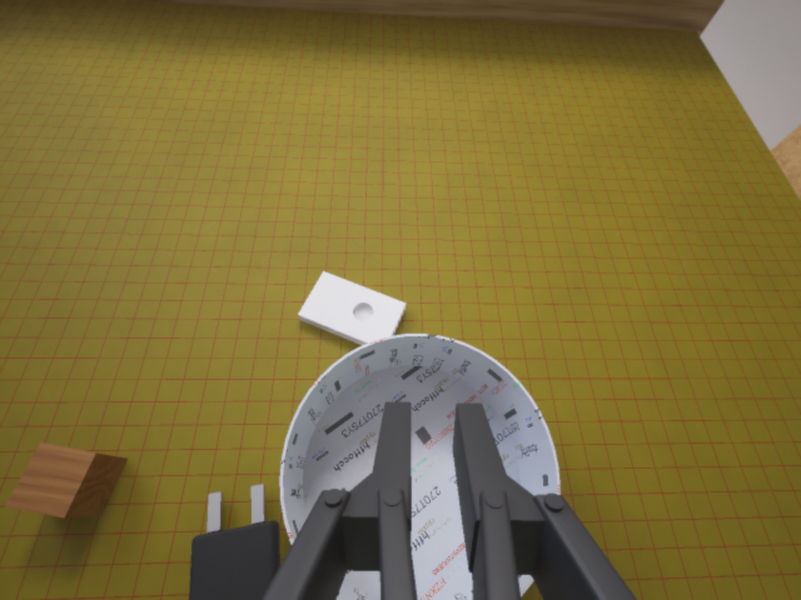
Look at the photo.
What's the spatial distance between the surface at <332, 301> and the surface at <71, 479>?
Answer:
About 16.1 centimetres
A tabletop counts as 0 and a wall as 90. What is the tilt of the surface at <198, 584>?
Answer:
About 3°
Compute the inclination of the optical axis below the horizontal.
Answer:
About 63°
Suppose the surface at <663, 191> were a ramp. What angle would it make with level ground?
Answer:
About 0°
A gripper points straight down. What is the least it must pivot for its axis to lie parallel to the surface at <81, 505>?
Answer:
About 0°
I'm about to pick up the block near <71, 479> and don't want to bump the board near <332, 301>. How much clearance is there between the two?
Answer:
About 12.3 centimetres
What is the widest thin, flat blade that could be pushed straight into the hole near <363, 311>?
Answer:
About 1.4 centimetres
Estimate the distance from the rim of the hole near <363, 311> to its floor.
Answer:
About 0.5 centimetres
